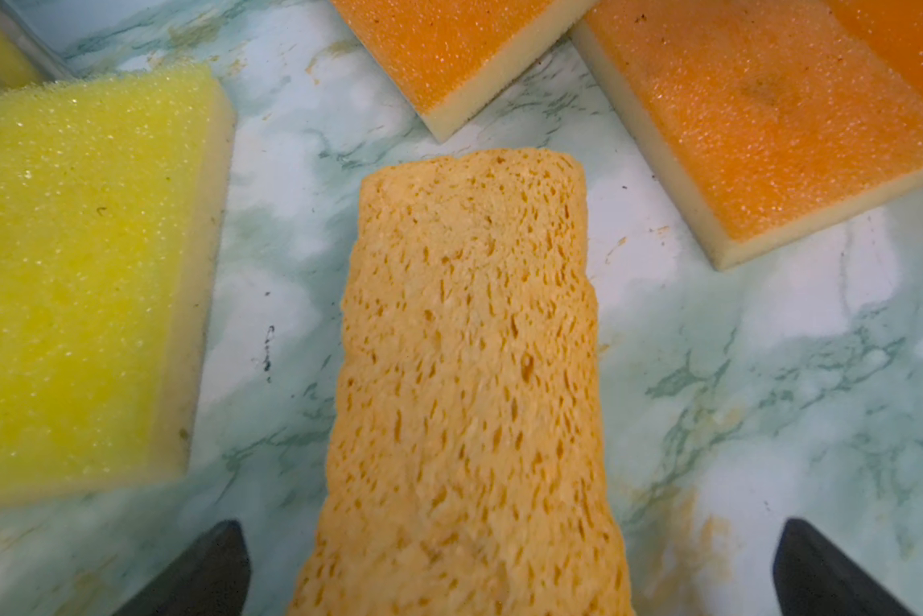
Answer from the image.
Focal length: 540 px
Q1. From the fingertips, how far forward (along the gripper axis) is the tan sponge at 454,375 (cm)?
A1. 2.2 cm

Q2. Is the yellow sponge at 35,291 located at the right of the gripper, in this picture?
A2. nope

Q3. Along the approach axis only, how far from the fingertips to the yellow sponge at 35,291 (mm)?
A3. 53 mm

